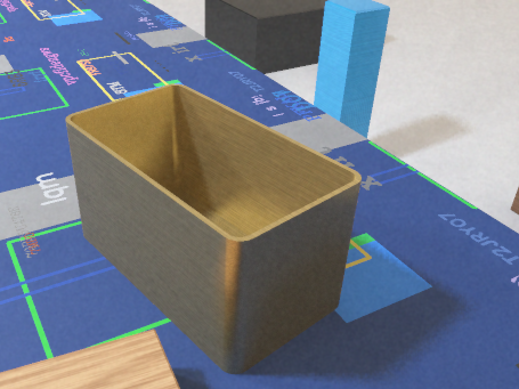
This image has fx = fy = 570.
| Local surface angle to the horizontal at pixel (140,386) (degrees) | 0 |
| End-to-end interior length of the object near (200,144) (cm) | 12 |
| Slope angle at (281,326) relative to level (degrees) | 90 |
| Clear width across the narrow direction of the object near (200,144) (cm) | 7 |
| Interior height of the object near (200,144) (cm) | 7 |
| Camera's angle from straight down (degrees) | 57 |
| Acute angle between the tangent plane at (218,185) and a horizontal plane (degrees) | 90 |
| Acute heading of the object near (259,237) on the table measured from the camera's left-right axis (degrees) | 46 |
